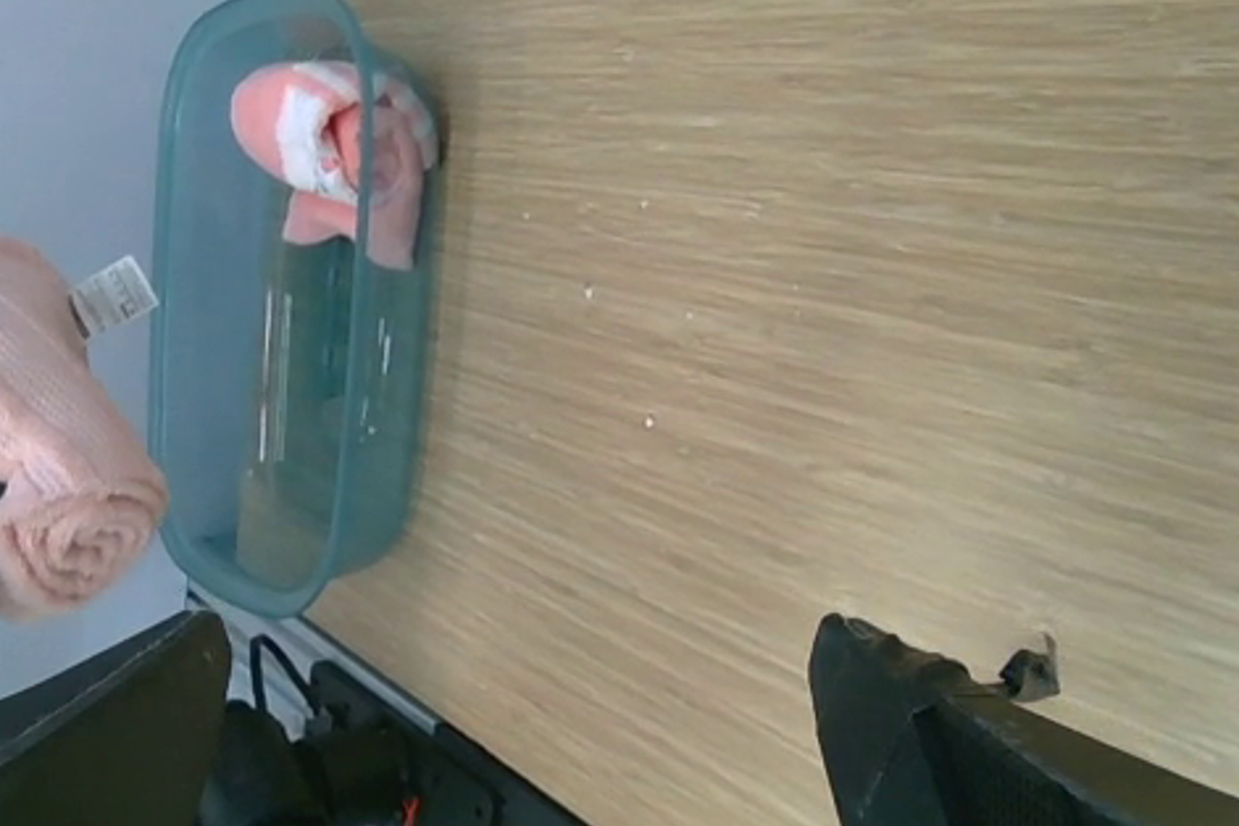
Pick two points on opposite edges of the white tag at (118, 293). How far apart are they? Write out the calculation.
Actual span ≈ 3.7 cm
Edges: (78, 314), (146, 280)
Apparent span = √((146 − 78)² + (314 − 280)²) = 76 px
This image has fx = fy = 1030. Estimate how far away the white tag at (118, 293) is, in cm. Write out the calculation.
Depth = focal length × actual span ÷ apparent span = 1030 × 3.7 ÷ 76 = 50.1 cm
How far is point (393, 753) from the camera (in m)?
0.631
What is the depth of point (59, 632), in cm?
81.1
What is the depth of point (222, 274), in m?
0.732
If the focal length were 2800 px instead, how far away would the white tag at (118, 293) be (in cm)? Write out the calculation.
Depth = focal length × actual span ÷ apparent span = 2800 × 3.7 ÷ 76 = 136.3 cm
